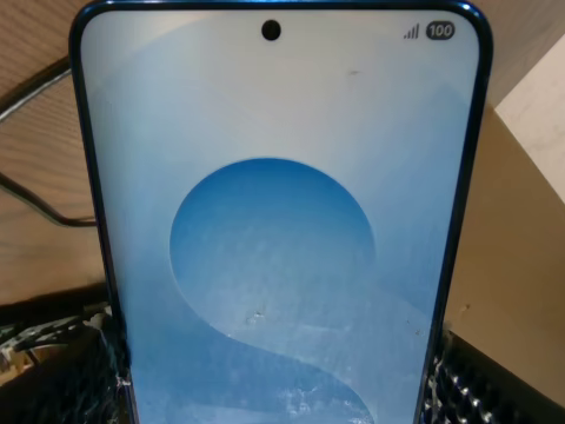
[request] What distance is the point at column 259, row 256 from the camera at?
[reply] 81 mm.
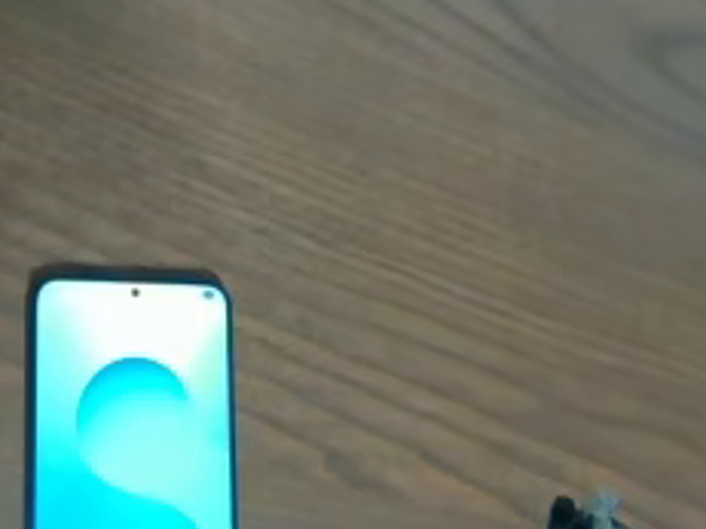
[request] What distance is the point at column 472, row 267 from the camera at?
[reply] 442 mm.
